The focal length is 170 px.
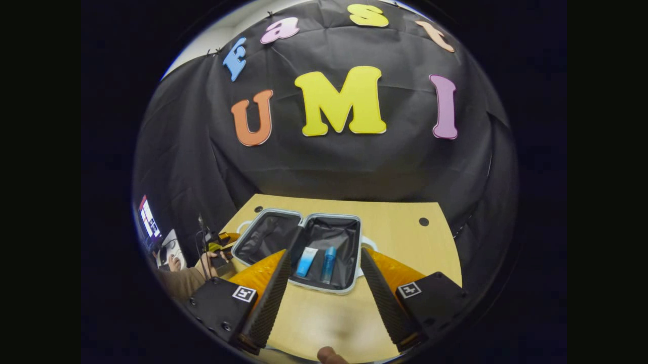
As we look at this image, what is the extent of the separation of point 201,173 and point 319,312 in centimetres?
112.1

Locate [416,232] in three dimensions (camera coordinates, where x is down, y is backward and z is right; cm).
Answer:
(16.7, -58.4, 39.3)

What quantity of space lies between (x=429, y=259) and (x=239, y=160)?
1.136m

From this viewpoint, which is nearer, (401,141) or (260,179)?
(401,141)

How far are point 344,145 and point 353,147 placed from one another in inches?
1.56

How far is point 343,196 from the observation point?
870 millimetres

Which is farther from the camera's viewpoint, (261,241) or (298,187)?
(298,187)

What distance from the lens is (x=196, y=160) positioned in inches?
33.46

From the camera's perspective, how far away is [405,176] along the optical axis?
0.700 meters

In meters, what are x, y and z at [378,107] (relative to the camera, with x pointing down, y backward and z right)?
(-0.413, -0.556, 0.234)

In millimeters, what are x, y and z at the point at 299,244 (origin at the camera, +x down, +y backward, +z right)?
(193, -563, -74)

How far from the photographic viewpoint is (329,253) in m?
0.531

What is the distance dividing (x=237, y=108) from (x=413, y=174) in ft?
3.341

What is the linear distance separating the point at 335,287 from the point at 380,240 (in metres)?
0.280

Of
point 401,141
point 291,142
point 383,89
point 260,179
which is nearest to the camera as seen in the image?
point 383,89

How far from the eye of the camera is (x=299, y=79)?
56.6 centimetres

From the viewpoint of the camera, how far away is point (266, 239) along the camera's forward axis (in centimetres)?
63.1

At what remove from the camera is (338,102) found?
59.3 centimetres

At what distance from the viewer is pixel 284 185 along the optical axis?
93.7 cm

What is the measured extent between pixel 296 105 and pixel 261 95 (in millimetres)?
219

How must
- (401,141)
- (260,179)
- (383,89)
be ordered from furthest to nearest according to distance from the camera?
(260,179) → (401,141) → (383,89)

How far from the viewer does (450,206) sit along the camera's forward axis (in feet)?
2.347
